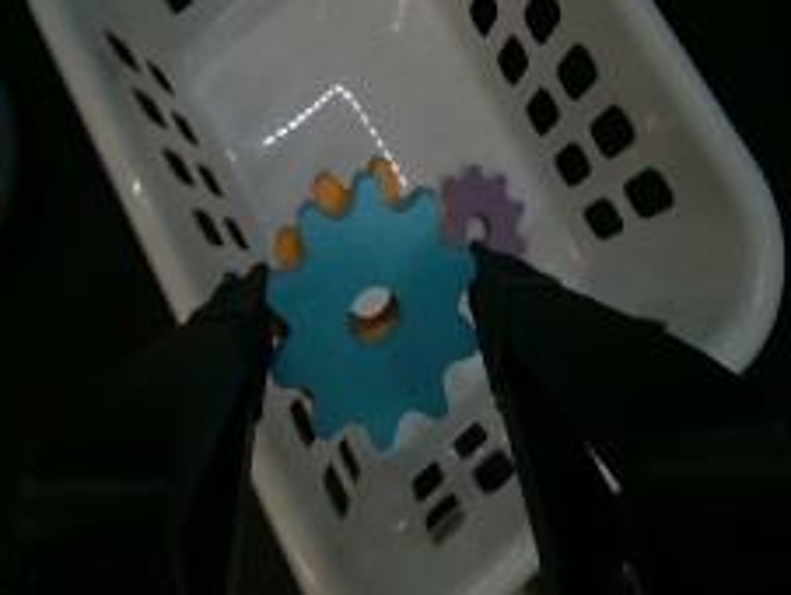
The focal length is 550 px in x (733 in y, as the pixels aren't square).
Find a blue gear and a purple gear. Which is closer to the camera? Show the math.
Blue gear: at (372, 383), depth ≈ 12.7 cm
Purple gear: at (470, 201), depth ≈ 30.4 cm
Compare the depths: 12.7 < 30.4
Answer: blue gear
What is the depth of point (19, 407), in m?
0.308
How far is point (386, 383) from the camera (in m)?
0.127
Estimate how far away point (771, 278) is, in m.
0.196
